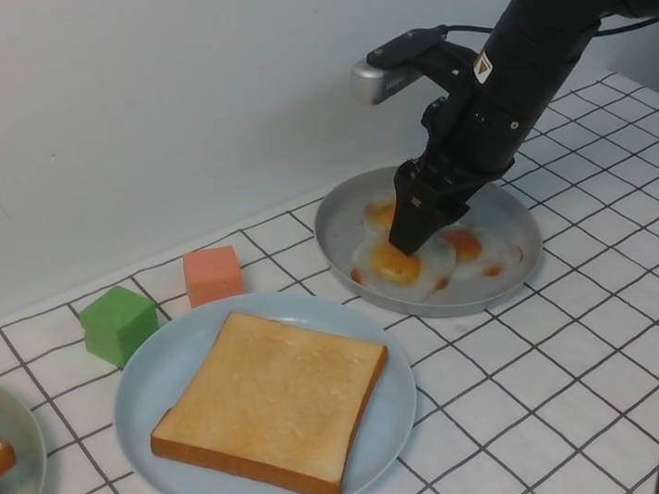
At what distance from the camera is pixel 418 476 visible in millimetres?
516

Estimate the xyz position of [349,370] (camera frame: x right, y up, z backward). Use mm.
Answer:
(13, -81, -550)

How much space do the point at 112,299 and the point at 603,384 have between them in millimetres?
344

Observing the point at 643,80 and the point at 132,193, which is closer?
the point at 132,193

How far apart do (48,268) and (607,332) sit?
41.5 cm

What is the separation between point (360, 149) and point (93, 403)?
0.327 m

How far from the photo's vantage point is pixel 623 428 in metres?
0.548

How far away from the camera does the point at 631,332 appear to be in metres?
0.623

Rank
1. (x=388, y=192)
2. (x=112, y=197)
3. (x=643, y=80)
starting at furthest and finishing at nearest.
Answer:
1. (x=643, y=80)
2. (x=388, y=192)
3. (x=112, y=197)

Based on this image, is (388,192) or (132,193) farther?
(388,192)

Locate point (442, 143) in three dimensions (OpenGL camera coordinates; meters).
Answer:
(0.077, 0.071, -0.569)

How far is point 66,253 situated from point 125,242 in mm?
44

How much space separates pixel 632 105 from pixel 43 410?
27.36 inches

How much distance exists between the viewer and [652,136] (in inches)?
34.17

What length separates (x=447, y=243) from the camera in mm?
688

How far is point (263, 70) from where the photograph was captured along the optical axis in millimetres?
649

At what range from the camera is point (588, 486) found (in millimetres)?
511

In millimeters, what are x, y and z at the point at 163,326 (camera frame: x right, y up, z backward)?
(-112, -54, -579)

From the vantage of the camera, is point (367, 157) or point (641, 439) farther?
point (367, 157)

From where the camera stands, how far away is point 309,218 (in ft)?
2.374

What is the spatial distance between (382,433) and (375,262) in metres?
0.171

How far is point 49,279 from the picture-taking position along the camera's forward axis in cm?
63.1

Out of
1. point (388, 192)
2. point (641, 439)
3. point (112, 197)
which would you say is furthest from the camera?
point (388, 192)
